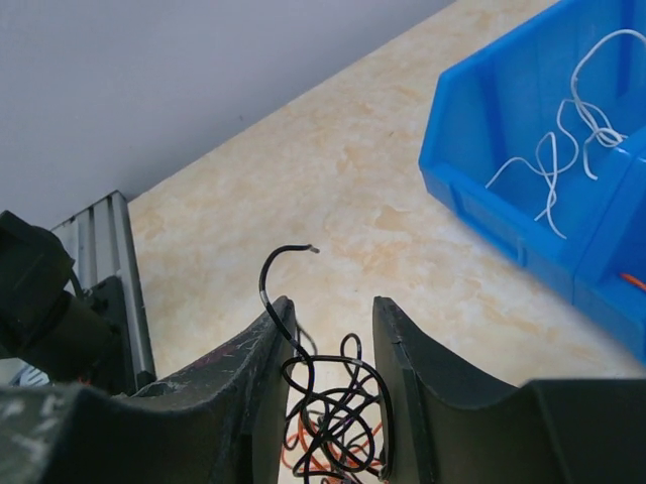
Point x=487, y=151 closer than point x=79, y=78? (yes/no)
yes
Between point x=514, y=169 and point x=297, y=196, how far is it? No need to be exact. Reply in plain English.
The Euclidean distance from point x=297, y=196 to point x=514, y=169 measures 9 inches.
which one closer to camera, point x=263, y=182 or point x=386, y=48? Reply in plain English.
Point x=263, y=182 and point x=386, y=48 differ in depth, and the closer of them is point x=263, y=182.
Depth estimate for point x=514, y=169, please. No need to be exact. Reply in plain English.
The photo places point x=514, y=169 at a depth of 14 inches.
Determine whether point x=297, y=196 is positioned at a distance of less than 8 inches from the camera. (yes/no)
no
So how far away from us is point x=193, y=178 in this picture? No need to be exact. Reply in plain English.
Point x=193, y=178 lies at roughly 23 inches from the camera.
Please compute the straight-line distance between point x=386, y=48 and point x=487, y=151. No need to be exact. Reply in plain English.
As the crow flies, point x=386, y=48 to point x=487, y=151 is 15 inches.
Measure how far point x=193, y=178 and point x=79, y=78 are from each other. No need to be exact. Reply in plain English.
Taking depth into account, point x=193, y=178 and point x=79, y=78 are 7 inches apart.
